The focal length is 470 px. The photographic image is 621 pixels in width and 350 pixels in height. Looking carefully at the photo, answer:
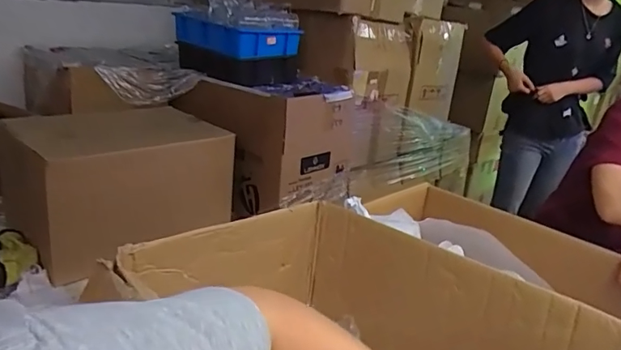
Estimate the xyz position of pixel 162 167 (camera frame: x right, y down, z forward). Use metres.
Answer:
(-0.368, -0.019, 1.175)

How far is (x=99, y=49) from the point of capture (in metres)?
2.032

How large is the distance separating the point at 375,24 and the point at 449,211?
2.921ft

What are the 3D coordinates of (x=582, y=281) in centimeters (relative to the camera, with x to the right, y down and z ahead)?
(58.6, 22.9, 101.1)

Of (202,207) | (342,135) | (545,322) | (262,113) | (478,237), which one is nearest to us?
(545,322)

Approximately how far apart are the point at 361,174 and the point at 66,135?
103.2 centimetres

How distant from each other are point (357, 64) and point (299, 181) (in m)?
0.482

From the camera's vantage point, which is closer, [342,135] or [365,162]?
[342,135]

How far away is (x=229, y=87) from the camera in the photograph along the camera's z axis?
1464 mm

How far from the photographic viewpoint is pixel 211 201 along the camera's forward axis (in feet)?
4.026

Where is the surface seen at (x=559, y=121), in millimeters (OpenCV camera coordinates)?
(982, -210, 1854)

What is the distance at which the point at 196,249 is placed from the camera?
65.7cm

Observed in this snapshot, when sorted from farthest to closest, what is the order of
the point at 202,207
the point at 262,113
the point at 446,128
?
1. the point at 446,128
2. the point at 262,113
3. the point at 202,207

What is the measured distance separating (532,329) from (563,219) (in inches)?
30.30

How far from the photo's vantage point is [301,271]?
85.4 centimetres

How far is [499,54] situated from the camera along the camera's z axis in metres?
1.859

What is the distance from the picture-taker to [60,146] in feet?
4.441

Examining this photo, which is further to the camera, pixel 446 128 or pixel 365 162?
pixel 446 128

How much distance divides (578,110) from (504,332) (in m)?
1.566

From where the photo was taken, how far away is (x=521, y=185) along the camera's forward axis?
198.1 cm

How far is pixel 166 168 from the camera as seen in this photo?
118.1cm

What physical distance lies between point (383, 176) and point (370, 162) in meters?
0.121

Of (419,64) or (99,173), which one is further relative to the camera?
(419,64)
